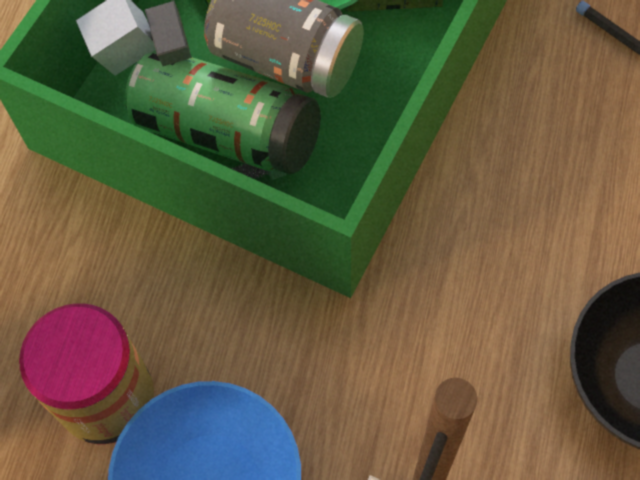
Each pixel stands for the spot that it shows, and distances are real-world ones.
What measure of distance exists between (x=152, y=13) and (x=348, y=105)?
183 mm

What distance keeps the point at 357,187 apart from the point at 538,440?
245 millimetres

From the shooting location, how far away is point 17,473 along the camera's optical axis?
2.676 ft

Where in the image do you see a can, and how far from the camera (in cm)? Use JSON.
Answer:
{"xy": [85, 371], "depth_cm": 73.1}

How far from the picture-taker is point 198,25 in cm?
96.4

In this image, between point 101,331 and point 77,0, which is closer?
point 101,331

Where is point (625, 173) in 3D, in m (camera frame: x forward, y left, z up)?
(0.900, -0.249, 0.054)

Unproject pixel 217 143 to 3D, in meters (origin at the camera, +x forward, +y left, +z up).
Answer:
(0.846, 0.078, 0.074)

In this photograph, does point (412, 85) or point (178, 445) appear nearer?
point (178, 445)

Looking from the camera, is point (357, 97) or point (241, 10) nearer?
point (241, 10)

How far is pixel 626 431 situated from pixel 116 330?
371 mm

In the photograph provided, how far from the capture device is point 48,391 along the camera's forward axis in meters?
0.726

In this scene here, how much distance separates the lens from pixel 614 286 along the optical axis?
81.4cm

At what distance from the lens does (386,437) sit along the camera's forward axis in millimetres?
819

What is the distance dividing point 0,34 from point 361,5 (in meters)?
0.317

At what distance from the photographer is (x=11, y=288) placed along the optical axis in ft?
2.866

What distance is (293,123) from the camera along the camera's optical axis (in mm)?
819

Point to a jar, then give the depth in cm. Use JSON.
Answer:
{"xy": [287, 41], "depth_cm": 79.1}

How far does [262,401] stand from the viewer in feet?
2.603
